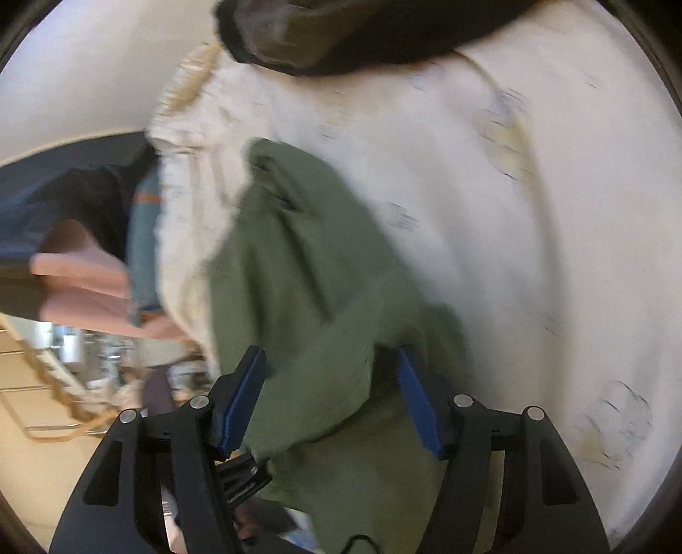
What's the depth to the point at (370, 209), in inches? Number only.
7.3
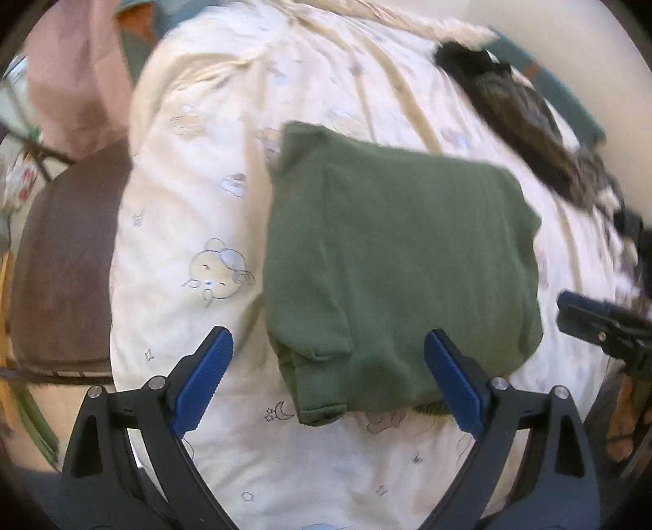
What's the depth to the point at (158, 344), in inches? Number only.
6.9
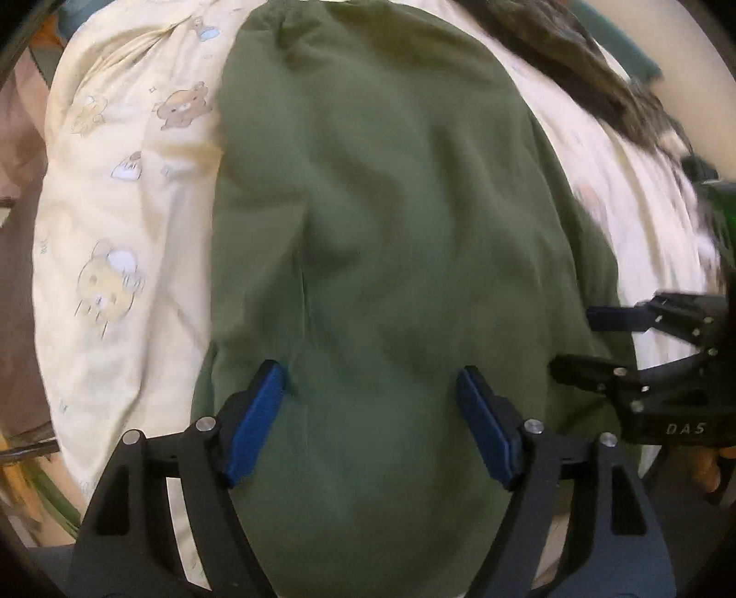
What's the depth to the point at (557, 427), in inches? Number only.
4.8
